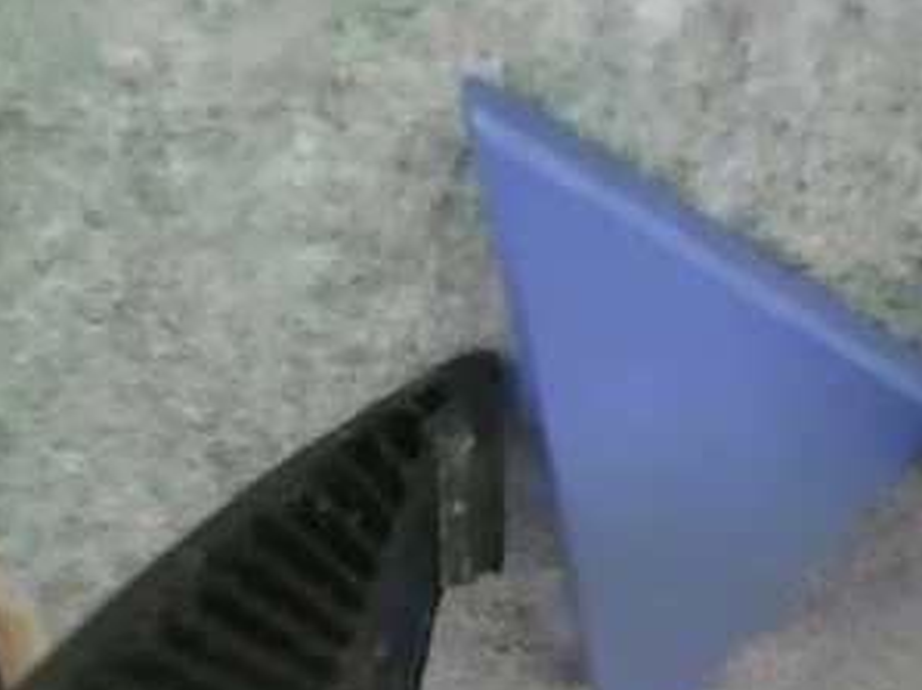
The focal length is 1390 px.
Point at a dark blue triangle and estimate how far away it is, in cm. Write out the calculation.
Pixel: (672, 388)
Edges: (537, 425), (899, 343)
Size in the image = sqrt((899 - 537)**2 + (425 - 343)**2) = 371 px
Actual size ~ 3.0 cm
Depth = focal length * actual size / size in the image = 1390 * 3.0 / 371 = 11.2 cm
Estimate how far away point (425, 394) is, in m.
0.11
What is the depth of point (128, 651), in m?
0.09
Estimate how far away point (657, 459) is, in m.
0.11
